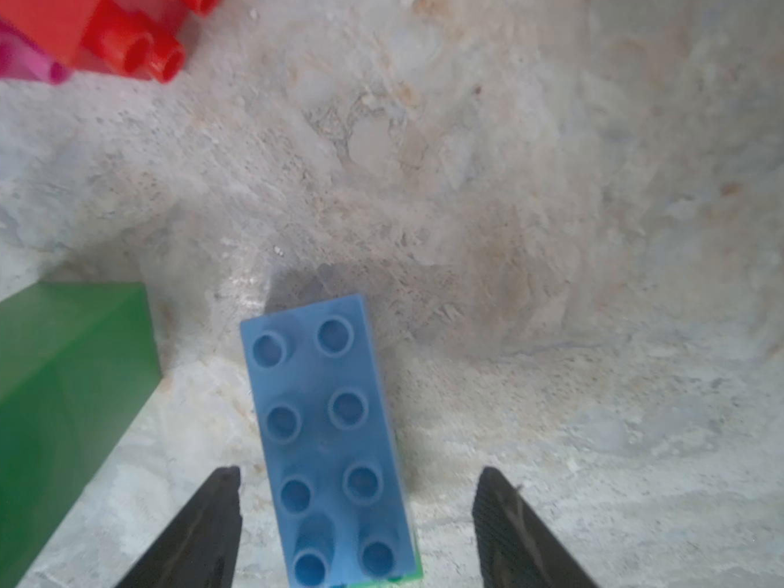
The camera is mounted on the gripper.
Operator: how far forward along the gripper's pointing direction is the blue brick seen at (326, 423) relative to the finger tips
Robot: 0.2 inches
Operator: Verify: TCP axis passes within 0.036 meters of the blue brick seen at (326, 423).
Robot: Yep
